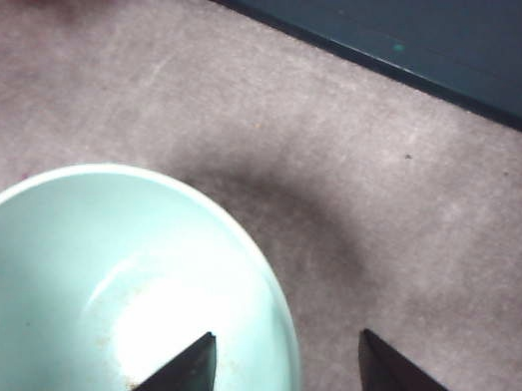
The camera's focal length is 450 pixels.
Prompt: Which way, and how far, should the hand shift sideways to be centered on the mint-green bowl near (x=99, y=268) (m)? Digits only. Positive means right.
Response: -0.070

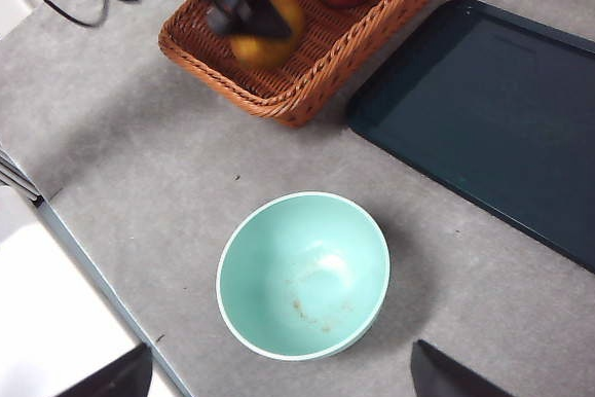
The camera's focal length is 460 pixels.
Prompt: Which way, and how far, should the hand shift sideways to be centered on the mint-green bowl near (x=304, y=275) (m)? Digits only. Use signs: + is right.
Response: 0.018

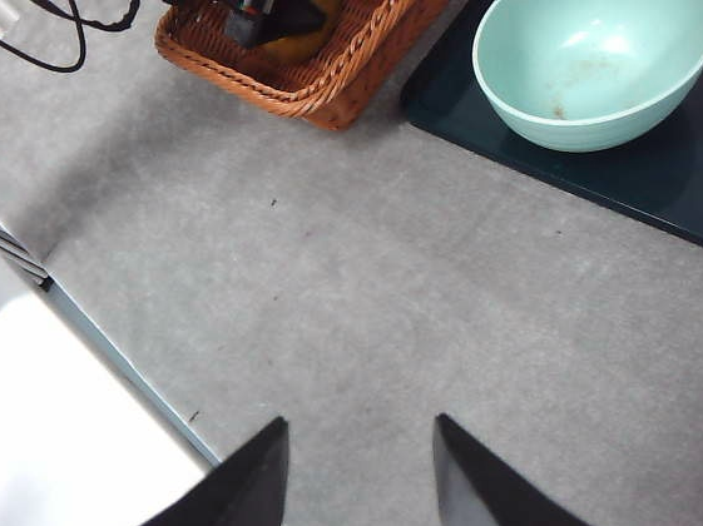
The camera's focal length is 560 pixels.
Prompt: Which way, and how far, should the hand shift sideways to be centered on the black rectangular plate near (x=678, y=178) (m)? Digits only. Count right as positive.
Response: 0.171

